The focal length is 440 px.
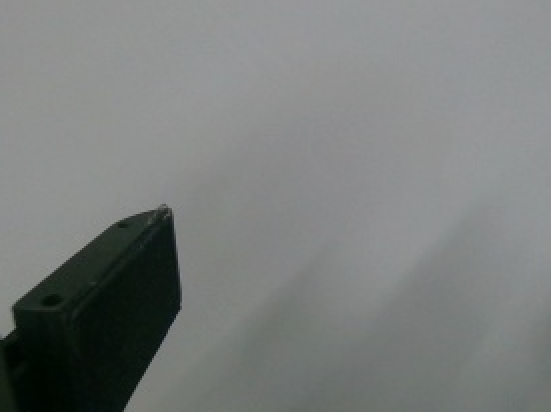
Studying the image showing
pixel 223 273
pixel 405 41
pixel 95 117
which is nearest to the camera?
pixel 223 273

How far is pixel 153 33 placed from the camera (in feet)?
0.675

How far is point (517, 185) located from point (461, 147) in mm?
22

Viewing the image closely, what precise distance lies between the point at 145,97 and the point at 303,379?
0.131m

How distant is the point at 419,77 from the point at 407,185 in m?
0.047

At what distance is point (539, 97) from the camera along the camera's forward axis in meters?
0.141

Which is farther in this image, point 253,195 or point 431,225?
point 253,195

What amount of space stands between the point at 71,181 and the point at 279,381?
112mm

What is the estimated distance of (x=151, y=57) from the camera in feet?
0.651

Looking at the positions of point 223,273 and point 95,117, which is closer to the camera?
point 223,273

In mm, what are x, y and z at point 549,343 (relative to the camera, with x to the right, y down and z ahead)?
(72, 36, 108)

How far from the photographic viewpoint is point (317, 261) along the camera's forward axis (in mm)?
135

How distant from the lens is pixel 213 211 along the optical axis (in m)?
0.153

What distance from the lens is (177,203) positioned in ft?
0.519

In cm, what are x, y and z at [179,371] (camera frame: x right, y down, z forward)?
(-2.8, 4.8, 13.0)

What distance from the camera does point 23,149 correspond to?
0.625ft

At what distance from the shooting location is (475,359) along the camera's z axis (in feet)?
0.363

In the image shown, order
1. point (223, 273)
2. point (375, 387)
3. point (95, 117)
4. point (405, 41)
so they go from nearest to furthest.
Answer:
point (375, 387) → point (223, 273) → point (405, 41) → point (95, 117)

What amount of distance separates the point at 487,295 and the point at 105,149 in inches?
5.86

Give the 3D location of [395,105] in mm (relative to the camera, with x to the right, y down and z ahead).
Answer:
(44, -37, 154)

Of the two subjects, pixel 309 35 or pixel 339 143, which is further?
pixel 309 35

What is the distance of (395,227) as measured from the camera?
0.437 feet
